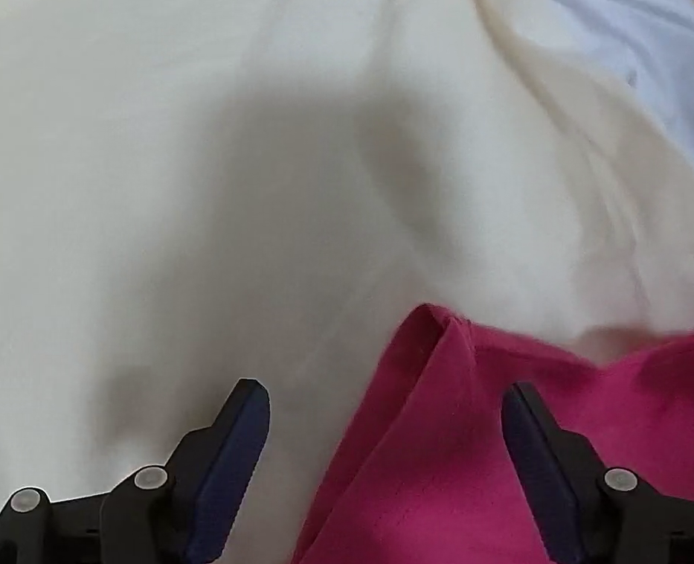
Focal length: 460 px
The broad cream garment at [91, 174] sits thirteen centimetres from the camera.
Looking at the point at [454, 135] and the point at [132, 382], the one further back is the point at [454, 135].
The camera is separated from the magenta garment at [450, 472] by twelve centimetres.
